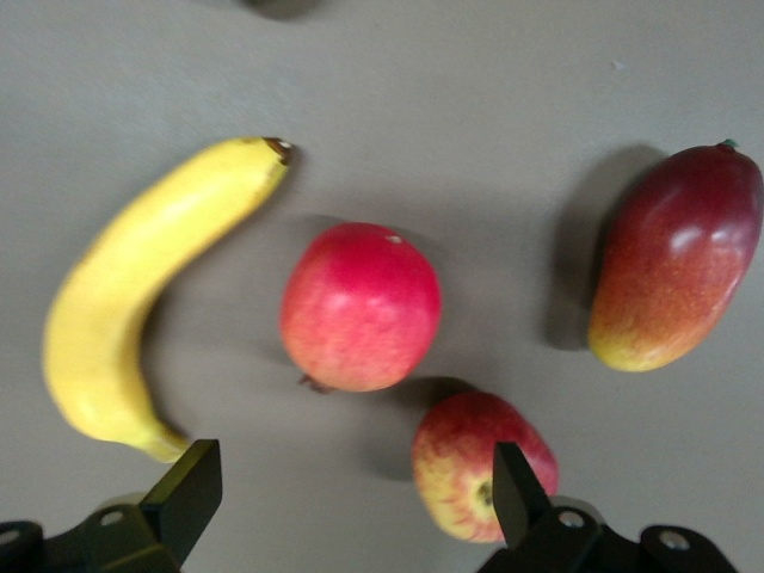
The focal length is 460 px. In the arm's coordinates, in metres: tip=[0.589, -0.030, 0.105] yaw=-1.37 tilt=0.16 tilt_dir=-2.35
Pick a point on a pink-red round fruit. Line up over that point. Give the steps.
Pink-red round fruit: pixel (362, 295)
Going straight down, the gripper lands at: (351, 357)
Gap right in the image ≈ 0.005 m
Gap up in the image ≈ 0.054 m
Image right, in the arm's axes = (cos(yaw), sin(yaw)) = (cos(-1.37), sin(-1.37)) = (0.199, -0.980)
Image up, in the arm's axes = (-sin(yaw), cos(yaw)) = (0.980, 0.199)
Move = gap right × image right + gap up × image up = 0.005 × (0.199, -0.980) + 0.054 × (0.980, 0.199) = (0.054, 0.006) m
Goal = tip + move = (0.589, -0.030) + (0.054, 0.006) = (0.643, -0.024) m
Distance to move = √(0.054² + 0.006²) = 0.054 m
Already lined up (within 0.02 m)? 0.054 ≥ 0.02, so no
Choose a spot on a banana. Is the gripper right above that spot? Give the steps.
Banana: pixel (108, 295)
Going straight down, the gripper lands at: (351, 357)
Gap right in the image ≈ -0.112 m
Gap up in the image ≈ 0.051 m
Image right, in the arm's axes = (cos(yaw), sin(yaw)) = (cos(-1.37), sin(-1.37)) = (0.199, -0.980)
Image up, in the arm's axes = (-sin(yaw), cos(yaw)) = (0.980, 0.199)
Move = gap right × image right + gap up × image up = -0.112 × (0.199, -0.980) + 0.051 × (0.980, 0.199) = (0.028, 0.120) m
Goal = tip + move = (0.589, -0.030) + (0.028, 0.120) = (0.617, 0.090) m
Distance to move = √(0.028² + 0.120²) = 0.123 m
Lined up (within 0.02 m)? 0.123 ≥ 0.02, so no
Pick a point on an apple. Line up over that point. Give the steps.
Apple: pixel (457, 436)
Going straight down, the gripper lands at: (351, 357)
Gap right in the image ≈ 0.051 m
Gap up in the image ≈ -0.026 m
Image right, in the arm's axes = (cos(yaw), sin(yaw)) = (cos(-1.37), sin(-1.37)) = (0.199, -0.980)
Image up, in the arm's axes = (-sin(yaw), cos(yaw)) = (0.980, 0.199)
Move = gap right × image right + gap up × image up = 0.051 × (0.199, -0.980) + (-0.026) × (0.980, 0.199) = (-0.015, -0.055) m
Goal = tip + move = (0.589, -0.030) + (-0.015, -0.055) = (0.574, -0.085) m
Distance to move = √((-0.015)² + (-0.055)²) = 0.057 m
Already lined up (within 0.02 m)? 0.057 ≥ 0.02, so no
